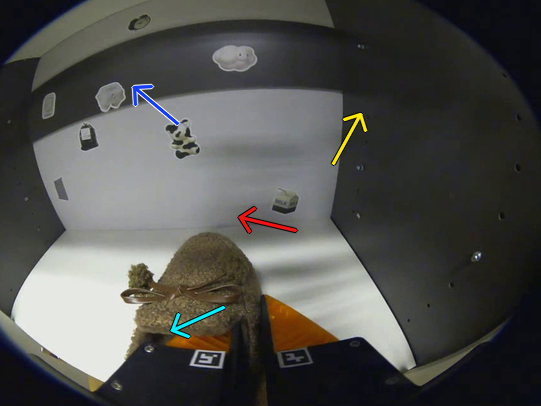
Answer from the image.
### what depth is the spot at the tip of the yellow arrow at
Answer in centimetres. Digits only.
19

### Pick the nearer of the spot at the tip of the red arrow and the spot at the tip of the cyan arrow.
spot at the tip of the cyan arrow

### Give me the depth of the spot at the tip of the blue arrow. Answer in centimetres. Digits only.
15

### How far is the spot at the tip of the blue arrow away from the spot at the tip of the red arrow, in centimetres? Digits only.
24

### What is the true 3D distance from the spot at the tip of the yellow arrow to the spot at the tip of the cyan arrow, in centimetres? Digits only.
26

